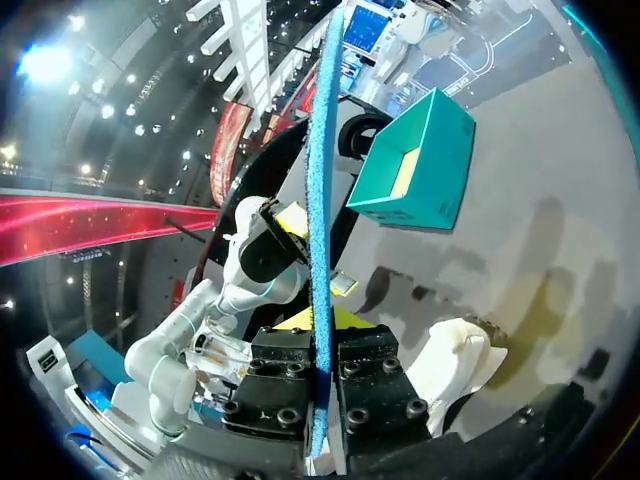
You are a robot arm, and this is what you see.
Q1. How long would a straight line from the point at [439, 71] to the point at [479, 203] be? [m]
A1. Looks like 4.976 meters.

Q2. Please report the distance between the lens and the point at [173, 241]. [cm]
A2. I'd say 572.6 centimeters.

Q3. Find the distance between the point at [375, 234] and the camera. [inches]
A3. Roughly 28.8 inches.

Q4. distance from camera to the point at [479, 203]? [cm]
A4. Somewhere near 32.7 centimeters.

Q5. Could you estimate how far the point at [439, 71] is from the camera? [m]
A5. The depth is 3.157 meters.

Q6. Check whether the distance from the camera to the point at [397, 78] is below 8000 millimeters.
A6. yes

